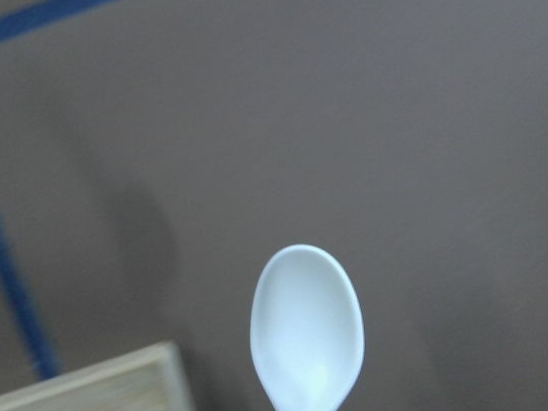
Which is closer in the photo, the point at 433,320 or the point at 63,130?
the point at 63,130

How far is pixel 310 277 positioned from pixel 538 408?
0.17 meters

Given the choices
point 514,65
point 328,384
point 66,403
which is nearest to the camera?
point 328,384

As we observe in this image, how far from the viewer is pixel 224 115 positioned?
21.5 centimetres

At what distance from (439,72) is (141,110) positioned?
140 mm

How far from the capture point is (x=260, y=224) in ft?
0.72

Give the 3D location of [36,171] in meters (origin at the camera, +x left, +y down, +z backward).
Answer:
(0.104, -0.015, -0.206)

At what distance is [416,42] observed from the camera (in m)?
0.22

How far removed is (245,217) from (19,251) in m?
0.10

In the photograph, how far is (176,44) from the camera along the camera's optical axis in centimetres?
21.1

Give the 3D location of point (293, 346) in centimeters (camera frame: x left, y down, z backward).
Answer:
(-0.6, 4.4, -14.6)

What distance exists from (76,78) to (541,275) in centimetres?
23.9

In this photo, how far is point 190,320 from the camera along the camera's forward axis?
21.5 cm

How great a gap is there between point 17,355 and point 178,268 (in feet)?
0.26

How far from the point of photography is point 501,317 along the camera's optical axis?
232mm

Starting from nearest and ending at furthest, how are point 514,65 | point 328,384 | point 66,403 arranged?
1. point 328,384
2. point 66,403
3. point 514,65

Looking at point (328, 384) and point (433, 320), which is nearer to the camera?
point (328, 384)

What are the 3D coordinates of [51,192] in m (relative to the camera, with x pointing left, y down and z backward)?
(0.098, -0.006, -0.207)

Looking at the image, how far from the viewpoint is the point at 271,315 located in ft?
0.49

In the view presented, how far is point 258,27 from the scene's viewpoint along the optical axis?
21.4cm

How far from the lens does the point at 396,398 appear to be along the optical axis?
22.8cm

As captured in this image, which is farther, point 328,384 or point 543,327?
point 543,327
